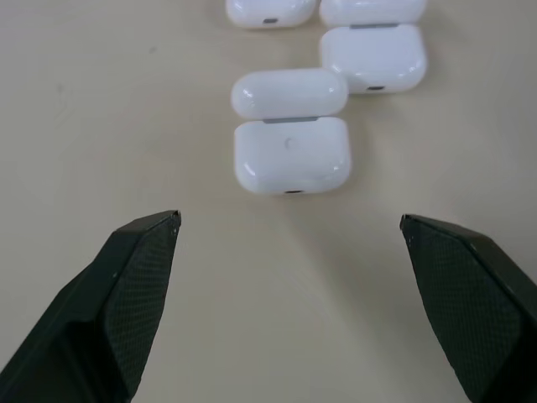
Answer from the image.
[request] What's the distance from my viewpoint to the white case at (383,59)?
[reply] 6.1in.
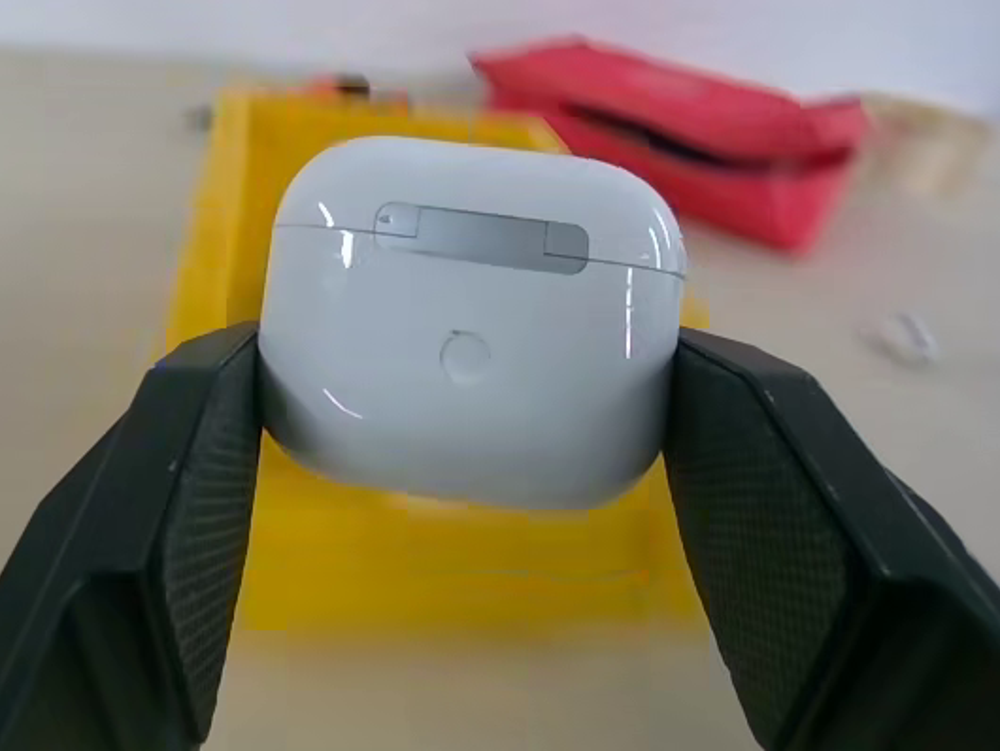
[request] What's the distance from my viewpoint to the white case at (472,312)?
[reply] 3.4in.
